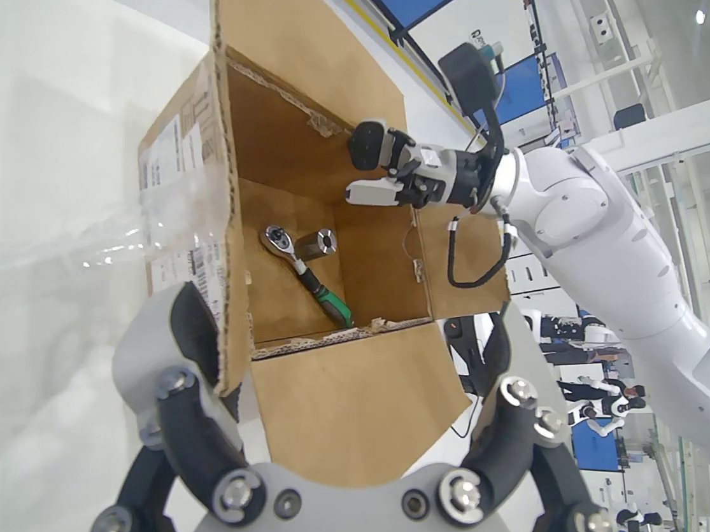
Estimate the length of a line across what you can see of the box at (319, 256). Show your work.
Physical size ≈ 40.9 cm
Opposite edges: (194, 71), (440, 435)
Size in the image = √((440 − 194)² + (435 − 71)²) = 439 px
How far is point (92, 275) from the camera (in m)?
0.264
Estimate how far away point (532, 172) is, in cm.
31.9
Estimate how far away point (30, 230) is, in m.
0.235
